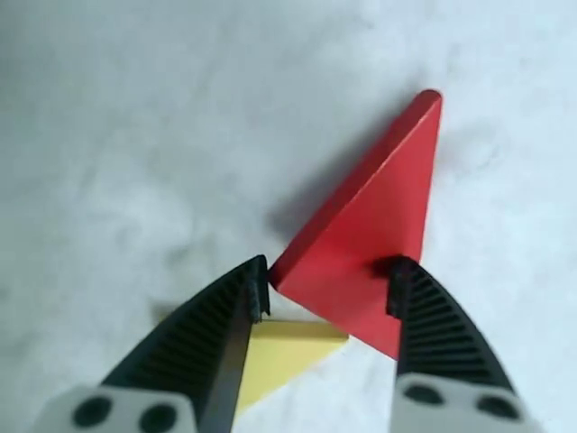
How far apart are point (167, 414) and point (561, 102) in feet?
0.397

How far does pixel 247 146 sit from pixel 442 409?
8.0cm

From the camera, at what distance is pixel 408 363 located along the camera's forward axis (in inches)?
3.38

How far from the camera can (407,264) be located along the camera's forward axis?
0.389ft

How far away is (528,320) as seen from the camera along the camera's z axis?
143 millimetres

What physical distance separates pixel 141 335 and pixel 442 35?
0.135 metres

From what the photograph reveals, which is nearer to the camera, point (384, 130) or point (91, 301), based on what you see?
point (384, 130)

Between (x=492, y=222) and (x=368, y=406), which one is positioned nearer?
(x=492, y=222)

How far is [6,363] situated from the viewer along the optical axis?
153 mm

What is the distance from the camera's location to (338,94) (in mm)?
109

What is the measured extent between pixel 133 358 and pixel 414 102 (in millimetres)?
93

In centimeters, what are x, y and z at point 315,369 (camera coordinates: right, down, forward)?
(0.7, 5.7, 15.3)

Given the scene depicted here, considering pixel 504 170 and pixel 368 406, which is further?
pixel 368 406

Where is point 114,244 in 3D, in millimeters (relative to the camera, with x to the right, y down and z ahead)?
(-58, 9, 130)

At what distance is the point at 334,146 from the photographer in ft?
0.378

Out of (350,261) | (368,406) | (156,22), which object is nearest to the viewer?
(156,22)

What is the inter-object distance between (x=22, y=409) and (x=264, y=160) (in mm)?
147

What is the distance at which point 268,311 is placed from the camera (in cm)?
12.3

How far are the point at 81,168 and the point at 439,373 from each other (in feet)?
0.355

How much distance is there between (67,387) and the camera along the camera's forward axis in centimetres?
15.8

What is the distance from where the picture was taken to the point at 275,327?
0.461 ft

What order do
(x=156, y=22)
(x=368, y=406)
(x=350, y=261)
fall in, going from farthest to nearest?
(x=368, y=406) → (x=350, y=261) → (x=156, y=22)

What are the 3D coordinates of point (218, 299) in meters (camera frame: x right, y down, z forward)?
(-0.021, 0.021, 0.106)
